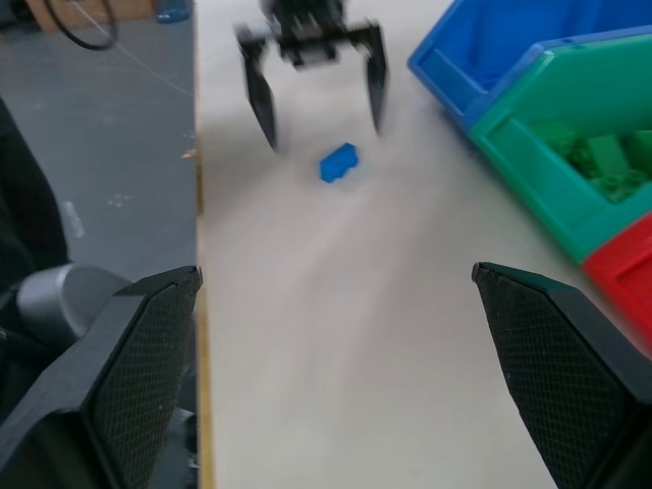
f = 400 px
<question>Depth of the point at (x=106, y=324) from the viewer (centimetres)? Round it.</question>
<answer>7</answer>
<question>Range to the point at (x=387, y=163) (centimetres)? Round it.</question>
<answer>30</answer>
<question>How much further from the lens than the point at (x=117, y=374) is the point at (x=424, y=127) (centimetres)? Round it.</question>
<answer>26</answer>
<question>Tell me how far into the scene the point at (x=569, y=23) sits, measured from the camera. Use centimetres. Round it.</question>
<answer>34</answer>
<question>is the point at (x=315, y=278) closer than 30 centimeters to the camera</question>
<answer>yes</answer>
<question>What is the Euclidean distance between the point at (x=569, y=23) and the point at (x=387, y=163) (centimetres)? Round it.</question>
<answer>21</answer>
